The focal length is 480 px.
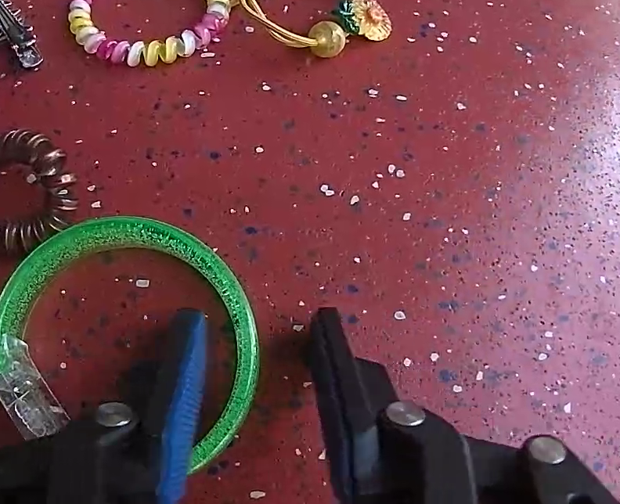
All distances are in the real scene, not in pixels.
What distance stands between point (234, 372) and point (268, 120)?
0.082m

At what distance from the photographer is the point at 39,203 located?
0.449 feet

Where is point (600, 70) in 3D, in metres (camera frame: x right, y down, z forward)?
(0.140, -0.080, 0.186)

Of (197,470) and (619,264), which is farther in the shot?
(619,264)

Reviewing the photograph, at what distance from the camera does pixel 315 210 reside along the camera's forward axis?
0.481ft

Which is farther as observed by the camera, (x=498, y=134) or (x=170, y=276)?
(x=498, y=134)

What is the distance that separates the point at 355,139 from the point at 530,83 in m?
0.085

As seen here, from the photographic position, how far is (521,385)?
134 millimetres

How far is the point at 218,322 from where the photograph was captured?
132 millimetres

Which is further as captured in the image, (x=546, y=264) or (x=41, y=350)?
(x=546, y=264)

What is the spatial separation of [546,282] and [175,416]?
0.403 ft

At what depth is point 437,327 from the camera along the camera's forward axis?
0.452 ft

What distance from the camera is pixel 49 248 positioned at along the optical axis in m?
0.119

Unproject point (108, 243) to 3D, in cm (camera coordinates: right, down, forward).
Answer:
(-5.8, -0.2, 13.1)

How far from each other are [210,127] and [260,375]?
8.1 cm

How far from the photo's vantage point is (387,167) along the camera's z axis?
0.155m

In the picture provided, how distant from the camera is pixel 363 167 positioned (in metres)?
0.154
